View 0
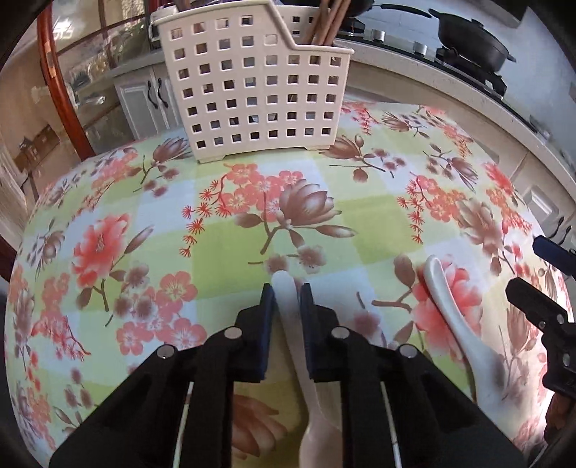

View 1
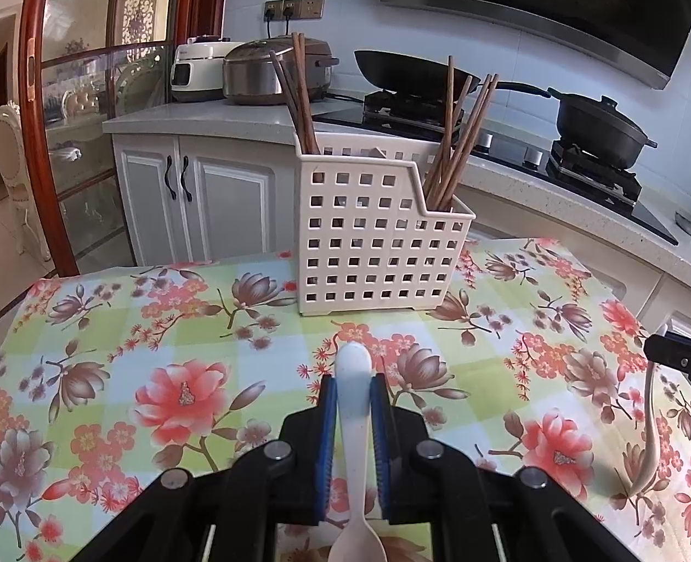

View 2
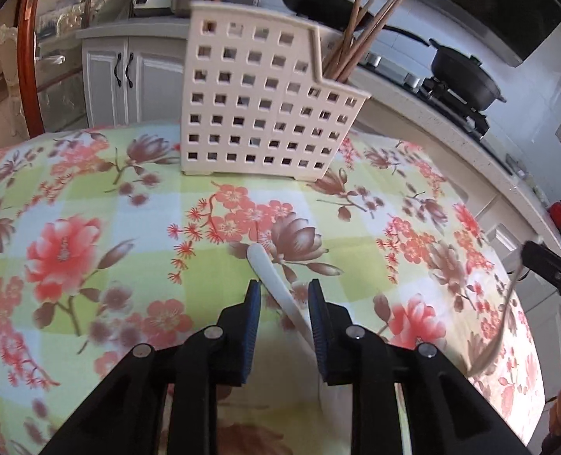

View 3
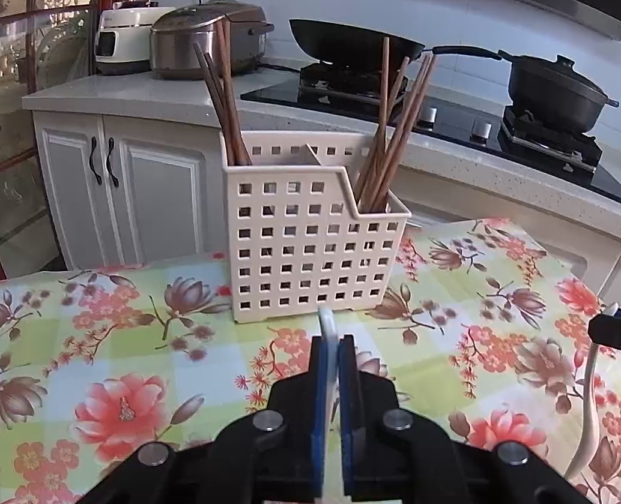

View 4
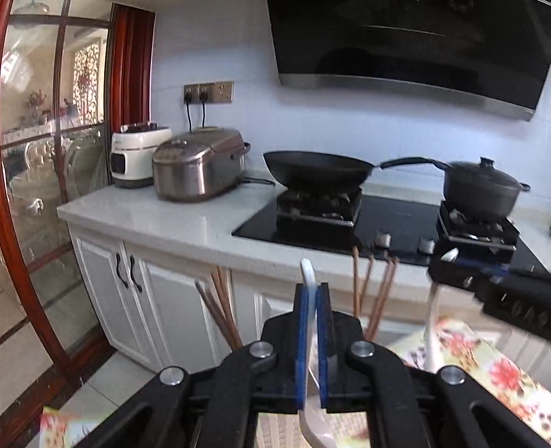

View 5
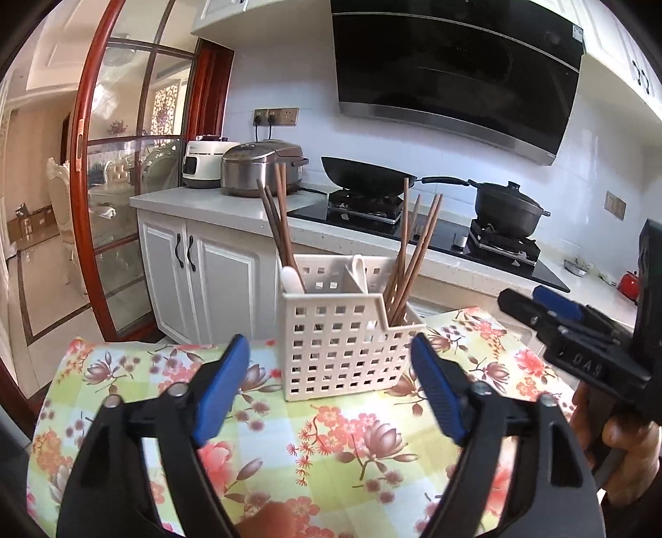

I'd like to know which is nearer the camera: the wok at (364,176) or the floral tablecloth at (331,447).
The floral tablecloth
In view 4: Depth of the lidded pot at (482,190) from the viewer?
55.9 cm
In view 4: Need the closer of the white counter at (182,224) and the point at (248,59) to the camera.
The white counter at (182,224)
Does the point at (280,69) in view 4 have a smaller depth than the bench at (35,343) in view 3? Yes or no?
No
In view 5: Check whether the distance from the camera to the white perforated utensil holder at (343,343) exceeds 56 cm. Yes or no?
No
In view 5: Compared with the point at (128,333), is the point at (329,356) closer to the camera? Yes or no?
Yes
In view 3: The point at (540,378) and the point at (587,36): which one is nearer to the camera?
The point at (540,378)
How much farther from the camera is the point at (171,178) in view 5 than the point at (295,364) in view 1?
89.0 cm
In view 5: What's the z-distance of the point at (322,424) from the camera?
23.8 cm
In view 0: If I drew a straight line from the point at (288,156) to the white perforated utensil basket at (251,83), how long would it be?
8.0 cm
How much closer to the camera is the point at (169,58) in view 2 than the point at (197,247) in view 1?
44.3 cm
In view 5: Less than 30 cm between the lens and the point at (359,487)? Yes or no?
Yes
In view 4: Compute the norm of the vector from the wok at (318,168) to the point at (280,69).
45.9 cm
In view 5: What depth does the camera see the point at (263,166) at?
79.6 cm
